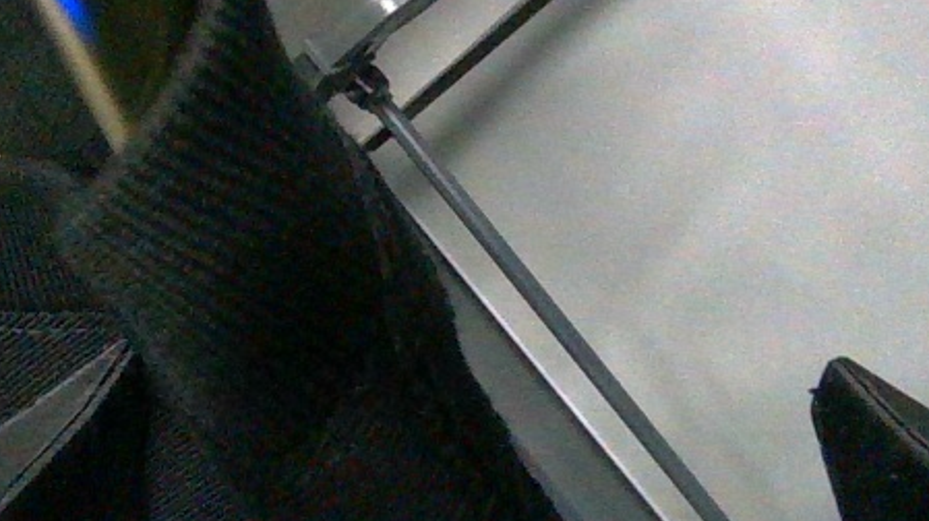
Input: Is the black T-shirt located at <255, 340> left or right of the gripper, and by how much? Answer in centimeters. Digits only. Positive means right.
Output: -2
